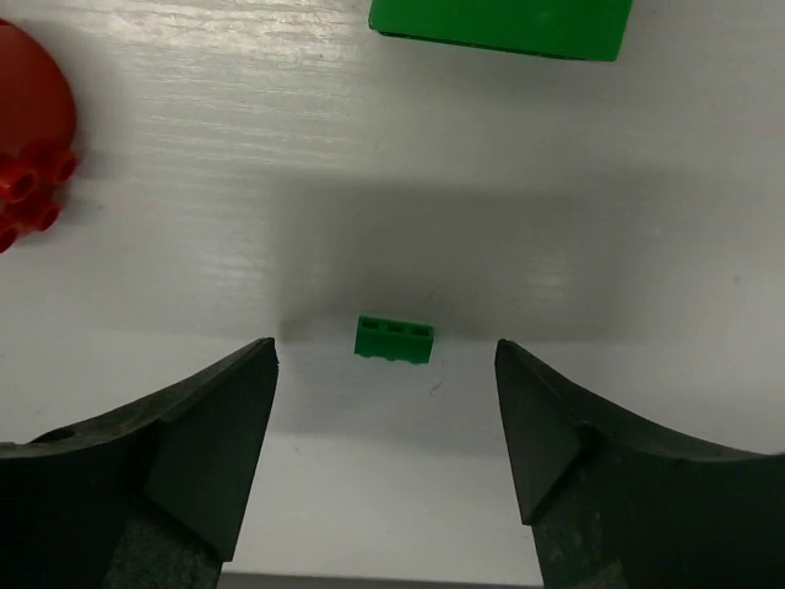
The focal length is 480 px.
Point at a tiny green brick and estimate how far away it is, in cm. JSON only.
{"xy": [393, 340], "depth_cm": 14.9}
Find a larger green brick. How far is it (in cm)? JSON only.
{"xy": [503, 25], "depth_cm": 8.8}
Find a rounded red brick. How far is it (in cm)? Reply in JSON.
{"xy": [25, 161], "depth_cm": 11.2}
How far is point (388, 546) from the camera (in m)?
0.204
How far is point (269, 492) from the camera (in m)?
0.190
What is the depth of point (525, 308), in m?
0.151
